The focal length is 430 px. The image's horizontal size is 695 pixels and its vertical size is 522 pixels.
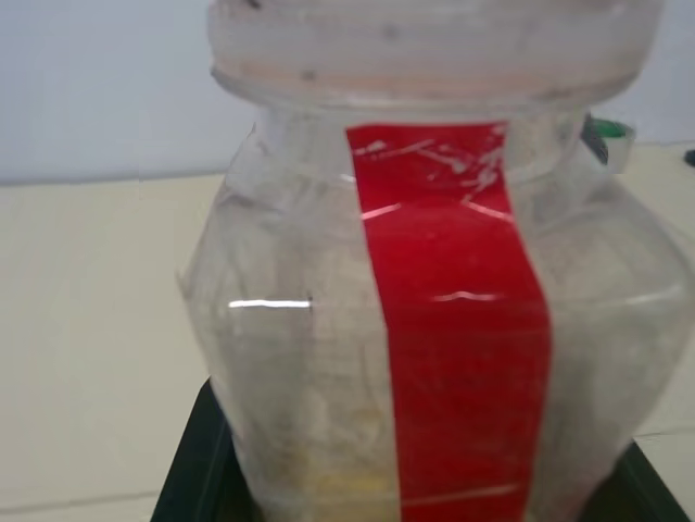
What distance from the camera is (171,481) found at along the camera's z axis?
6.3cm

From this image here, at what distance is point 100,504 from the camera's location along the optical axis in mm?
201

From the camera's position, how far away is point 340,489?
0.072 meters

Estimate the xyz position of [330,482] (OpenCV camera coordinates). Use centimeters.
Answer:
(-0.4, 3.7, 7.3)

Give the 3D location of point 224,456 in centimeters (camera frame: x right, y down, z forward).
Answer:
(-1.9, 2.8, 6.2)

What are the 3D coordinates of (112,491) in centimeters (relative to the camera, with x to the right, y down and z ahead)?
(-11.7, 11.1, 20.6)

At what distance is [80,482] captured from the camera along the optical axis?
0.688 ft

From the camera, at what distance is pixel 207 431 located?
66 millimetres

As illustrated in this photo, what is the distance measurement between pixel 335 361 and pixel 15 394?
238 millimetres

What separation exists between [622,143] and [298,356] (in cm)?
50.8

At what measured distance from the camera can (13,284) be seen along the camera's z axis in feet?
1.142

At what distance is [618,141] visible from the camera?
488 millimetres

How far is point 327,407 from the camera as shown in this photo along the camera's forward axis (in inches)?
3.39

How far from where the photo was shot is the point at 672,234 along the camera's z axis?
14.32 inches
